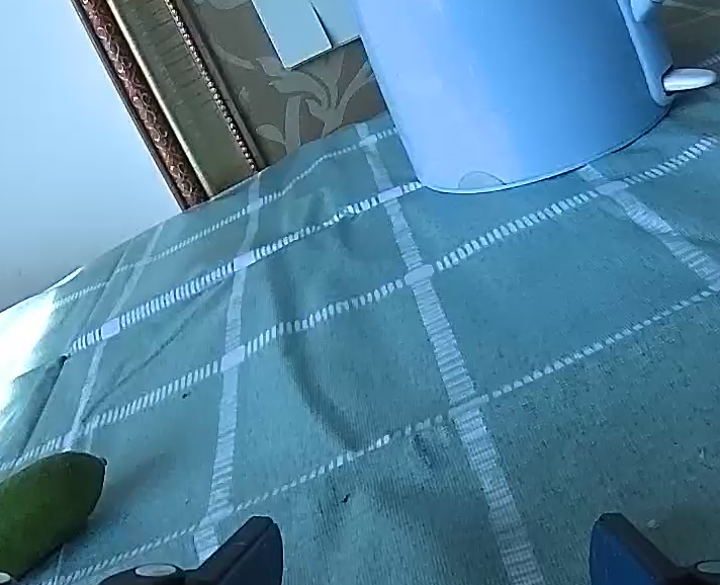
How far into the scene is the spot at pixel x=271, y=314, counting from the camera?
Its depth is about 13.7 inches.
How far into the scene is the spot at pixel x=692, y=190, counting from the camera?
Its depth is about 11.2 inches.
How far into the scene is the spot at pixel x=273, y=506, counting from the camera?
Its depth is about 8.8 inches.
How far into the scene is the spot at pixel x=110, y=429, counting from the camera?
Its depth is about 12.9 inches.
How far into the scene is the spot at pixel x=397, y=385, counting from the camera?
Its depth is about 10.2 inches.
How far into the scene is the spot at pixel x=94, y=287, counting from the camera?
Its depth is about 21.3 inches.
